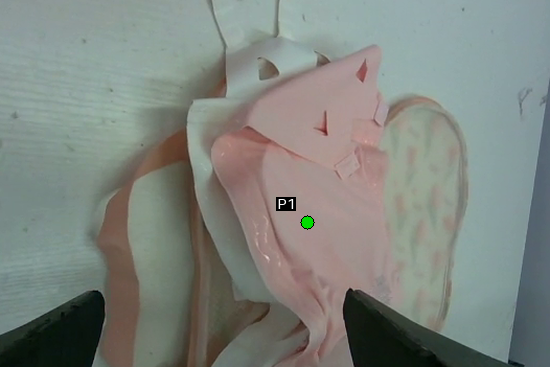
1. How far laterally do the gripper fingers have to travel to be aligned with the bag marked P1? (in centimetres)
right 4.5
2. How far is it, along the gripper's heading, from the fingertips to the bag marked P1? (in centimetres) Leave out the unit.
9.5
